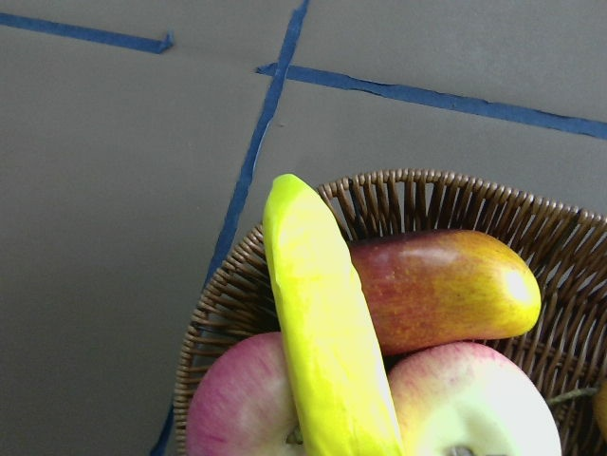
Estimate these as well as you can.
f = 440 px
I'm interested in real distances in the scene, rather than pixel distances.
- straight-line distance the spot at pixel (248, 257) to the spot at pixel (189, 46): 17.3 cm
- depth to the banana: 15.7 cm
- the spot at pixel (361, 67) z distance from camera: 28.6 cm
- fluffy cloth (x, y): Fluffy cloth not found
